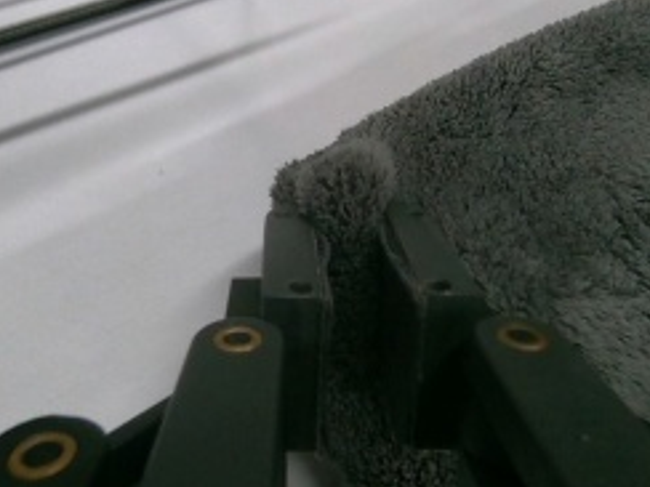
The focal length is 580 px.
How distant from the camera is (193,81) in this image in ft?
0.504

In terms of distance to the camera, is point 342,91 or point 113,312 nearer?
point 113,312

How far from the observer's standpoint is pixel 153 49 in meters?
0.153

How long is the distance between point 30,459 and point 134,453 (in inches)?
0.52

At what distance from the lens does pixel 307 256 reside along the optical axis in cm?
8.5

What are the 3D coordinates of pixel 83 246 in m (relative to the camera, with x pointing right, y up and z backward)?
(-0.054, -0.001, -0.125)

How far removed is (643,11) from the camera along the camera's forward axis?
0.118m

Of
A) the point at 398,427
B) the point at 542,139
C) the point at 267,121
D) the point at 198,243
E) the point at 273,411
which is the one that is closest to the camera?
the point at 273,411

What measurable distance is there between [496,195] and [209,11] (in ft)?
0.344

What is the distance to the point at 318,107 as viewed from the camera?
0.541ft

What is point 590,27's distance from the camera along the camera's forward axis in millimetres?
114

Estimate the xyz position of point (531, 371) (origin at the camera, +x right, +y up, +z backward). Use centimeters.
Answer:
(2.2, -1.4, -6.5)

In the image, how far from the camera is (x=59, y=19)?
0.479ft

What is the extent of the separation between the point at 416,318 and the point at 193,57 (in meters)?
0.112

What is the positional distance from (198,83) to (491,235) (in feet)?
0.293

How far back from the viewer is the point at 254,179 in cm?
14.7

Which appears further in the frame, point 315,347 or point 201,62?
point 201,62

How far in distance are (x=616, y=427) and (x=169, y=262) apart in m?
0.098

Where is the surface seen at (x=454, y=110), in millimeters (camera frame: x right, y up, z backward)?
(23, 24, -106)

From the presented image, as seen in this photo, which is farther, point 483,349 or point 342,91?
point 342,91

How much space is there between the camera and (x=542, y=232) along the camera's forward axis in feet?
0.377

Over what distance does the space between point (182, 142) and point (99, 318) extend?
0.163 feet

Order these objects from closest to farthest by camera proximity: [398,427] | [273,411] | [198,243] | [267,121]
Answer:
[273,411]
[398,427]
[198,243]
[267,121]
